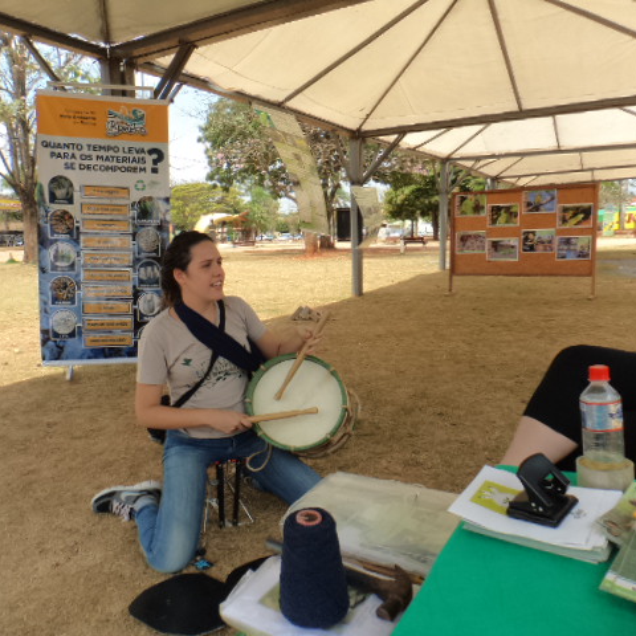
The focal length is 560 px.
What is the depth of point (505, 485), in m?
1.15
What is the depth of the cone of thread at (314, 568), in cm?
117.8
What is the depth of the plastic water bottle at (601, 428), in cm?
141.5
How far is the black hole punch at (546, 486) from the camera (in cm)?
117.0
